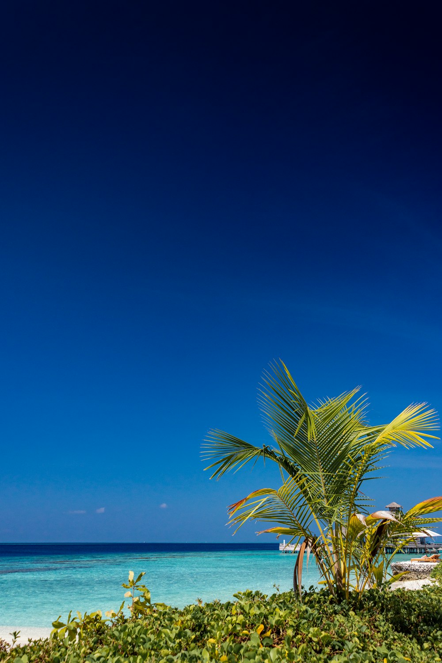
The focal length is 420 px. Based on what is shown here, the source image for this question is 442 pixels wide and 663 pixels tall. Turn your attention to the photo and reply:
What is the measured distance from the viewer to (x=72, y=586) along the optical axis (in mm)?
15984

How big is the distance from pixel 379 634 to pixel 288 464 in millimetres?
1699

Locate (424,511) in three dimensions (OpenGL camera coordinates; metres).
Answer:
(2.05, -1.81, -4.25)

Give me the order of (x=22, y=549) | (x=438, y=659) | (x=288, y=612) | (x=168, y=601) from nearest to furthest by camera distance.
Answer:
(x=438, y=659)
(x=288, y=612)
(x=168, y=601)
(x=22, y=549)

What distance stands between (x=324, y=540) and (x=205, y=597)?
1021 cm

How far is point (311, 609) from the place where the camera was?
3.80 m

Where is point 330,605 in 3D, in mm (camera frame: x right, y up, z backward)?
(1038, -2592, -3984)

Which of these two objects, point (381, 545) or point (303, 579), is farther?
point (303, 579)

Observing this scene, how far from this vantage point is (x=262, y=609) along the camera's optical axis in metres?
3.60

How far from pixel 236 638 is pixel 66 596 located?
41.9ft

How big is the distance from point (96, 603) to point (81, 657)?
11017 mm

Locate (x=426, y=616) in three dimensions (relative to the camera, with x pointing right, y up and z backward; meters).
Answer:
(1.97, -2.74, -4.05)

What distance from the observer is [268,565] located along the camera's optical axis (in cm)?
2752

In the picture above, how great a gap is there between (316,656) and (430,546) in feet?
110

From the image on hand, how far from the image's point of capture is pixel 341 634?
3.31m

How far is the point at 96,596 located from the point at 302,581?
9.70m

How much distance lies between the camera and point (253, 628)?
3.30m

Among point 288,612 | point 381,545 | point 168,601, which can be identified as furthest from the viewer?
point 168,601

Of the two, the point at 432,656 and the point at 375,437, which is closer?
the point at 432,656

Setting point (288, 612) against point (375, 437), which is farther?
point (375, 437)

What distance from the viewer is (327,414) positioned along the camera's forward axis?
14.9 ft

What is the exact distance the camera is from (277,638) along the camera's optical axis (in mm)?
3275

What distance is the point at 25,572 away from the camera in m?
22.8
